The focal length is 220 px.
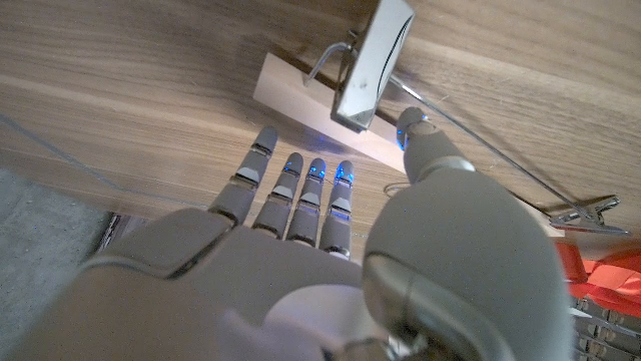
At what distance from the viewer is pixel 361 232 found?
436 millimetres

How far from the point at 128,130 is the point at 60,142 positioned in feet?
0.463

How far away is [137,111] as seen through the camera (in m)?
0.203

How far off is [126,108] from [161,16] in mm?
119

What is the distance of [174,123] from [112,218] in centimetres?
65.5

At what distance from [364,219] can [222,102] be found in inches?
10.36

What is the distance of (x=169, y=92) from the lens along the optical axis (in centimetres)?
17.5

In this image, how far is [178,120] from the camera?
205 millimetres

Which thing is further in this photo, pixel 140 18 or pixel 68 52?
pixel 68 52

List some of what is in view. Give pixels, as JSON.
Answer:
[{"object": "silver metal clip", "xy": [371, 60]}]

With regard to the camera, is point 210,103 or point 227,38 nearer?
point 227,38

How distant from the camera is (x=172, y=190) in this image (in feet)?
1.252

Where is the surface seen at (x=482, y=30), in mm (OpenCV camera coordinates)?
(84, -77, 118)

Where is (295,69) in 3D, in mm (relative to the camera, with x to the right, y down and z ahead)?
(-17, -66, 133)

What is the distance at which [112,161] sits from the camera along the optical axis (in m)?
0.314

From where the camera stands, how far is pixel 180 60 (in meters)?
0.148

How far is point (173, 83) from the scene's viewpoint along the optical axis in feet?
0.544

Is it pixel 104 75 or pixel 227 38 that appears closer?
pixel 227 38
